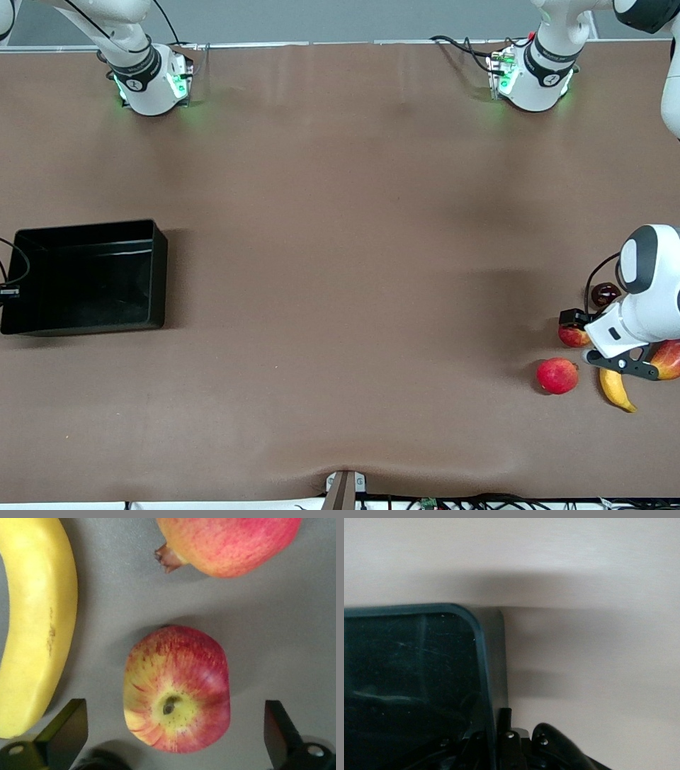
### How far in front of the end effector tip, along its axis, is the banana at (x=27, y=596)?
Approximately 0.020 metres.

### how much do we shift the wrist sideways to center the fingers on the banana at (x=27, y=596)
0.089 metres left.

### What planar nudge makes the fingers point straight at the apple at (x=175, y=688)?
0.000 metres right and 0.015 metres up.

